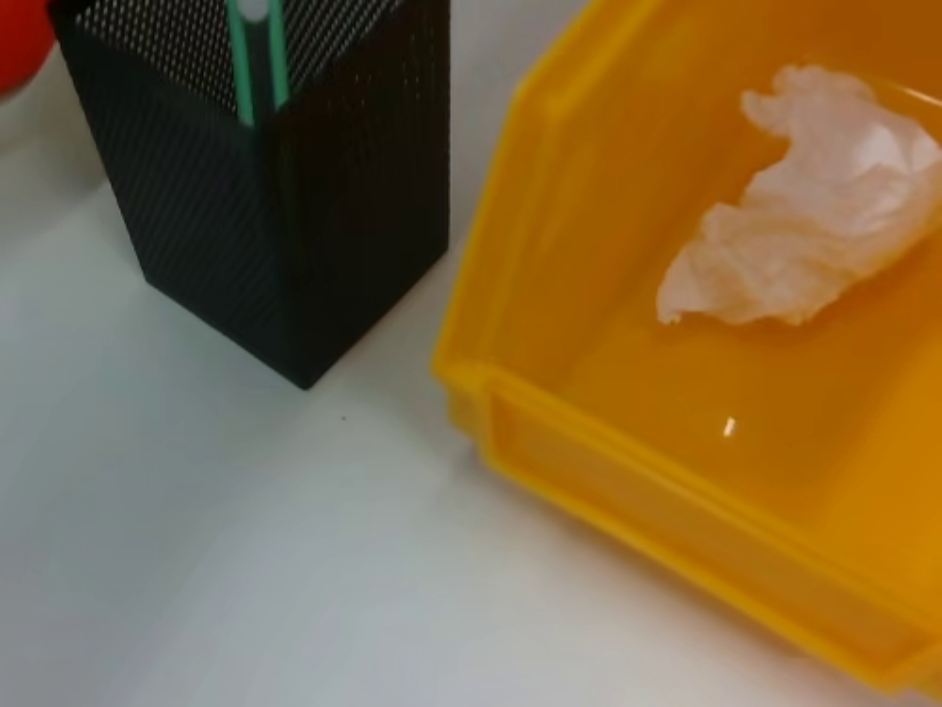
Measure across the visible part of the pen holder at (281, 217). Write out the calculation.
True size ≈ 9.8 cm
Edges: (102, 161), (449, 161)
Size in the image = 449 − 102 = 347 px
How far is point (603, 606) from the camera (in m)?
0.301
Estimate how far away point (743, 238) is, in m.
0.319
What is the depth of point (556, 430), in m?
0.266
